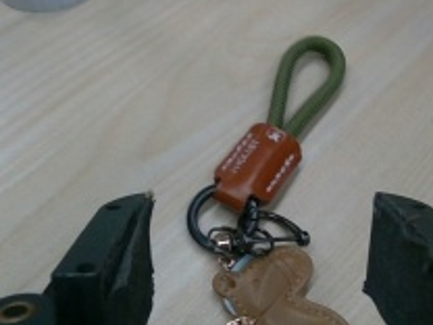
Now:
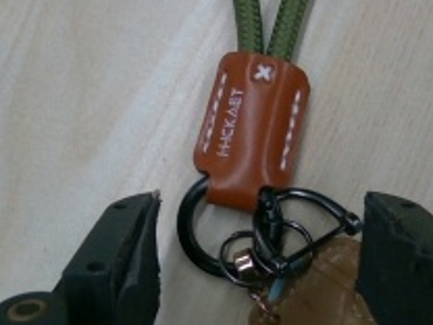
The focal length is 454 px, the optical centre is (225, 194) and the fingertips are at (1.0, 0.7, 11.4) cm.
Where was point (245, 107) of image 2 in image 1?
[257, 151]
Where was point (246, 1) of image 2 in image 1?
[278, 103]
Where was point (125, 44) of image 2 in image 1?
[198, 107]
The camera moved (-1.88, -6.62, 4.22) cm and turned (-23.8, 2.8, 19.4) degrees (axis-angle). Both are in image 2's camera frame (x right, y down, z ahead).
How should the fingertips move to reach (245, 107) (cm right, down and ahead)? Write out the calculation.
Match in image 1: (257, 151)
Lens distortion: small
With the camera's turn undone = (257, 151) rotated by (23.8, -2.8, -19.4) degrees = (184, -62)
Shift in y = -62 - 107 = -169 px
Pixels from centre = -62 - 194 = -256 px
Depth = (focal length * move down - pixels from centre * move ahead) / shift = (454 * (-6.62) - (-256) * 4.22) / (-169) = (-3005.48 - (-1080.32)) / (-169) = -1925.16 / (-169) = 11.4 cm
Right of the camera = (x - centre x) * depth / focal length = (245 - 225) * 11.4 / 454 = 0.5 cm
Down from the camera = (y - centre y) * depth / focal length = (107 - 194) * 11.4 / 454 = -2.2 cm
Offset = (right, down, depth) - fingertips = (0.5, -2.2, 11.4) - (1.0, 0.7, 11.4) = (-0.5, -2.9, 0.0) cm
Would the fingertips close on that exact spot? no
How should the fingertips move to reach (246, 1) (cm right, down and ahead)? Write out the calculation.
Match in image 1: (278, 103)
Lens distortion: small
With the camera's turn undone = (278, 103) rotated by (23.8, -2.8, -19.4) degrees = (188, -133)
Shift in y = -133 - 1 = -134 px
Pixels from centre = -133 - 194 = -327 px
Depth = (focal length * move down - pixels from centre * move ahead) / shift = (454 * (-6.62) - (-327) * 4.22) / (-134) = (-3005.48 - (-1379.94)) / (-134) = -1625.54 / (-134) = 12.1 cm
Right of the camera = (x - centre x) * depth / focal length = (246 - 225) * 12.1 / 454 = 0.6 cm
Down from the camera = (y - centre y) * depth / focal length = (1 - 194) * 12.1 / 454 = -5.1 cm
Offset = (right, down, depth) - fingertips = (0.6, -5.1, 12.1) - (1.0, 0.7, 11.4) = (-0.4, -5.8, 0.7) cm
Would the fingertips close on that exact spot? no
